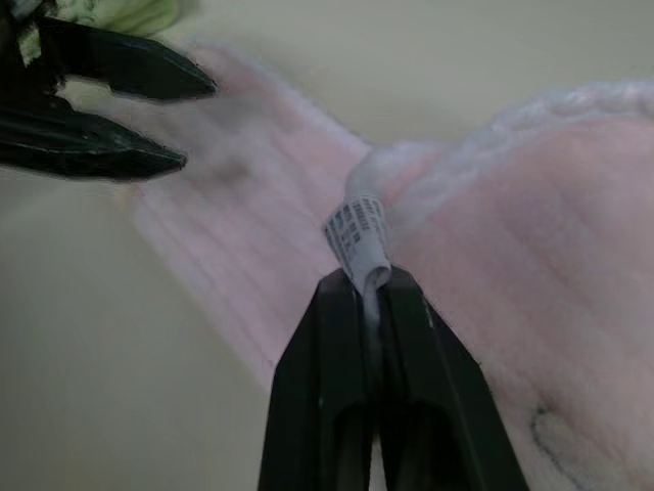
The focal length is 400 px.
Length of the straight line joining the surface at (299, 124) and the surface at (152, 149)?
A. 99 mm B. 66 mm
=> A
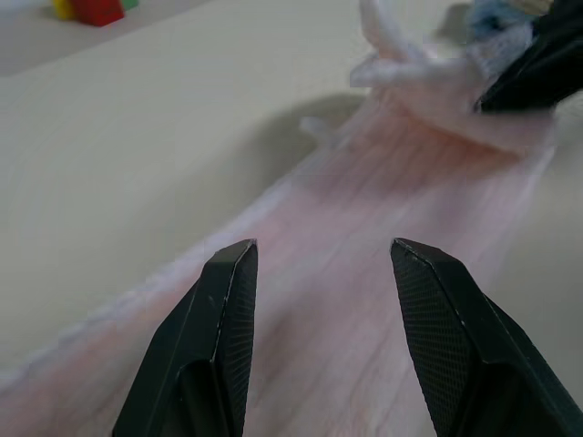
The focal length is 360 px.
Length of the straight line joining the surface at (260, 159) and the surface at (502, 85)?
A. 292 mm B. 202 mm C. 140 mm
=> C
